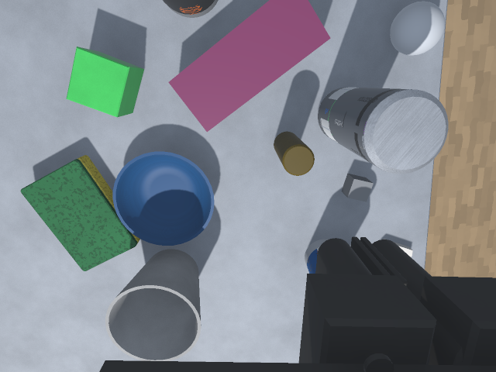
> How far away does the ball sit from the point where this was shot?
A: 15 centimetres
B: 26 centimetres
B
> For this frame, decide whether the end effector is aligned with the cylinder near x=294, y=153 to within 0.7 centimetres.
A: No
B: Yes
A
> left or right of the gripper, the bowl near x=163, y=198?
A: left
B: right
A
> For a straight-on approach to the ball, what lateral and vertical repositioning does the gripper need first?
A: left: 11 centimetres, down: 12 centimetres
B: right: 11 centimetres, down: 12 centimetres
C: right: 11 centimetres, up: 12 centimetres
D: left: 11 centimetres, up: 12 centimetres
C
